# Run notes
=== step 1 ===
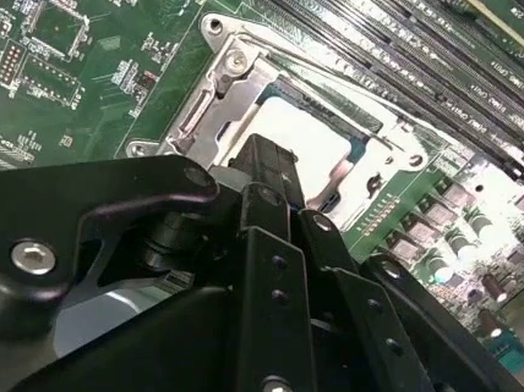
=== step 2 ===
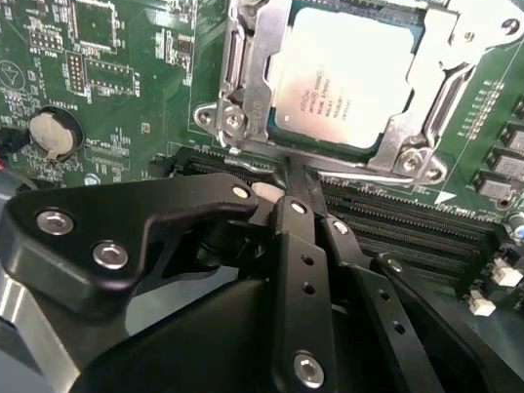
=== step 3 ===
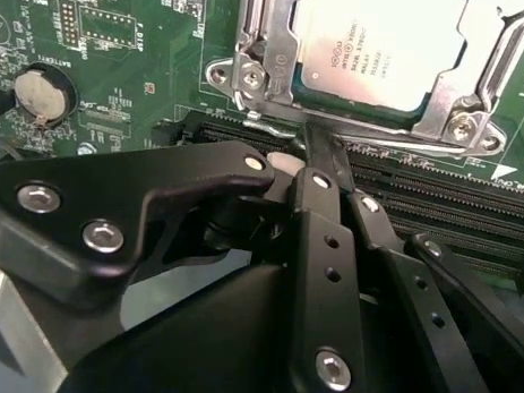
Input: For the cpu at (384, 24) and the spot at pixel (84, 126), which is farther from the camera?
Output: The spot at pixel (84, 126)
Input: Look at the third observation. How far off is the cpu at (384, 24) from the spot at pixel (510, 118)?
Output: Roughly 5.4cm
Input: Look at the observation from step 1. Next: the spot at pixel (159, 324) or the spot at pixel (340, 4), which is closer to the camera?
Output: The spot at pixel (159, 324)
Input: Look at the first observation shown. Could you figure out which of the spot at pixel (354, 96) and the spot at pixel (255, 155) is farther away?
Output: The spot at pixel (354, 96)
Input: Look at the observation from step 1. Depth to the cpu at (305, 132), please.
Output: Roughly 18.0cm
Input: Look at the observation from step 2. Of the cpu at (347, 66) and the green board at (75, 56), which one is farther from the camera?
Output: The green board
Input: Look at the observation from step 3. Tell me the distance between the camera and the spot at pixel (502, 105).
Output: Roughly 13.8cm
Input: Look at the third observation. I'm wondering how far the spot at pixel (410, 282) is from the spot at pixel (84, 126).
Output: Roughly 14.4cm
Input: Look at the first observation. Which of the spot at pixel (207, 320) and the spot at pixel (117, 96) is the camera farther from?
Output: The spot at pixel (117, 96)
